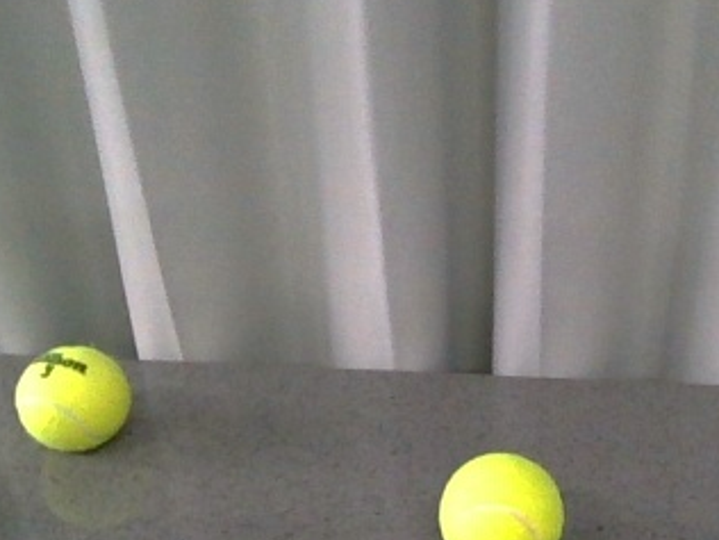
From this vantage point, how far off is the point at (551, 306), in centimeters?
65.7 centimetres.
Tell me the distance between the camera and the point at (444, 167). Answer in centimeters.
65.7 centimetres.
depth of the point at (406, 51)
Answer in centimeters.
60.6 centimetres.
